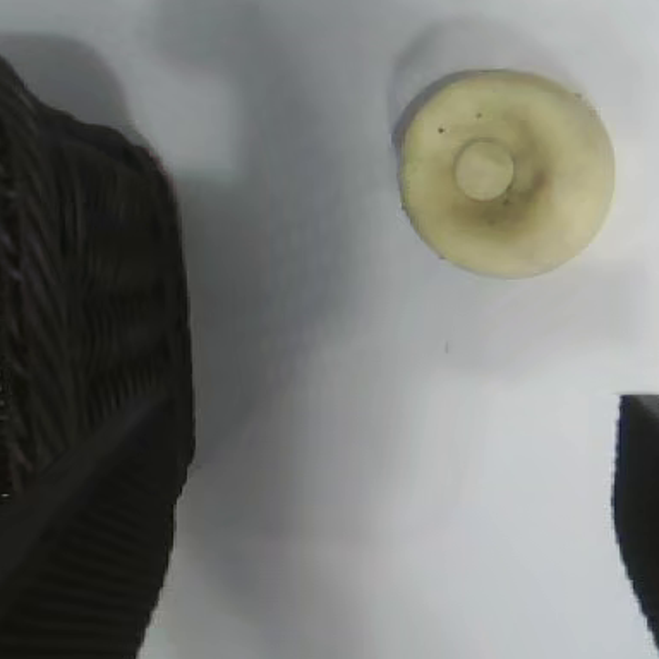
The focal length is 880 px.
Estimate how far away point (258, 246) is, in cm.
31.4
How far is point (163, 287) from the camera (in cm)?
30.6
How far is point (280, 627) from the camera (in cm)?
31.1
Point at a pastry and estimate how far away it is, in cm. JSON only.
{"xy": [507, 174], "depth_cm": 25.3}
